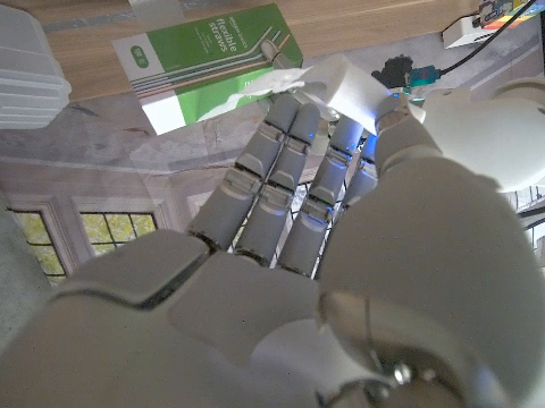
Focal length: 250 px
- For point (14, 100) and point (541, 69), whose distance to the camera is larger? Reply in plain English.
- My answer is point (541, 69).
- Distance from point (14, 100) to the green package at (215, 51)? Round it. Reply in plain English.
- About 26 centimeters, straight-line.
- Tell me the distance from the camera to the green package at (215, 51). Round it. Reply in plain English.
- It's roughly 30 centimeters from the lens.
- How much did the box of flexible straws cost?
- The photo doesn't show a price, so I can't tell how much the straws cost.
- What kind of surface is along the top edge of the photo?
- A light wooden surface
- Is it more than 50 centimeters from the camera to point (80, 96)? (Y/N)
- Y
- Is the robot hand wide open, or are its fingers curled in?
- The fingers are curled in, and they seem to be partly closed around something white.
